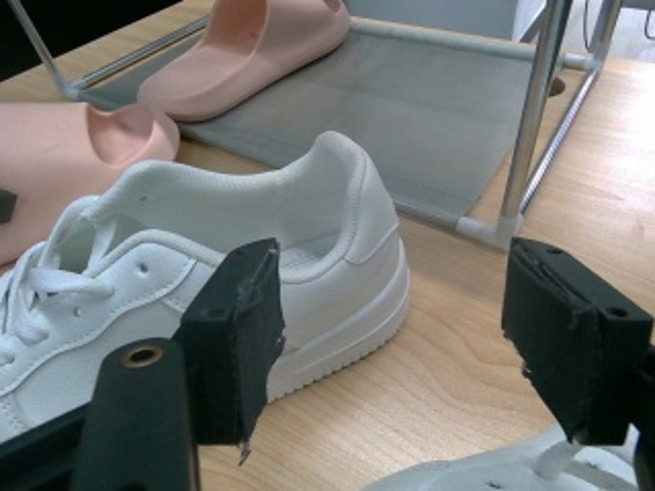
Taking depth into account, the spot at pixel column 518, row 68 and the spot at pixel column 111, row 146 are 36.6 cm apart.
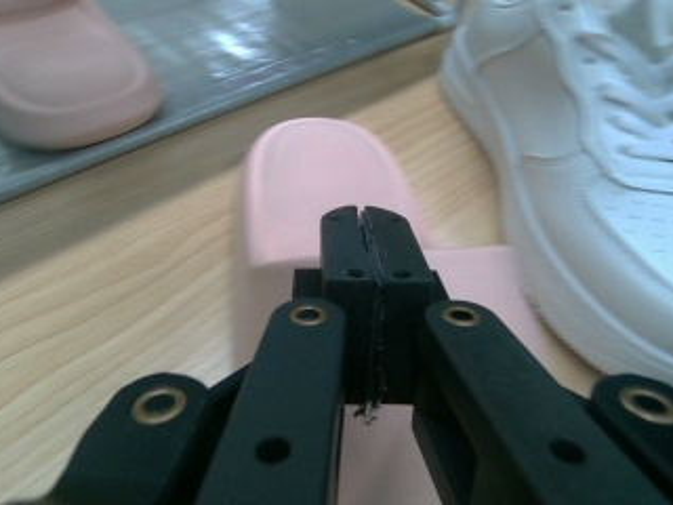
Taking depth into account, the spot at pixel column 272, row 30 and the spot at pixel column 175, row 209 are 19.4 cm apart.
